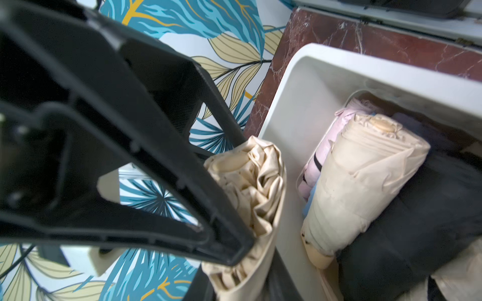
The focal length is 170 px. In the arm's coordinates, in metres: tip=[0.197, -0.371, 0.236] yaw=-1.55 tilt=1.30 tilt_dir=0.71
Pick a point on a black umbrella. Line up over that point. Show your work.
Black umbrella: pixel (417, 221)
Spot straight below the gripper: (381, 235)
Error right in the image ≈ 0.028 m
Error up in the image ≈ 0.010 m
Image right, in the arm's axes = (cos(yaw), sin(yaw)) = (cos(-1.55), sin(-1.55)) = (0.021, -1.000)
Image up, in the arm's axes = (-sin(yaw), cos(yaw)) = (1.000, 0.021)
Move = error right × image right + error up × image up = 0.028 × (0.021, -1.000) + 0.010 × (1.000, 0.021) = (0.011, -0.028) m
Target = tip + move = (0.197, -0.371) + (0.011, -0.028) = (0.208, -0.399) m
Length of the move = √(0.011² + (-0.028)²) = 0.030 m
Lined up to begin with (within 0.02 m)? 0.030 ≥ 0.02, so no
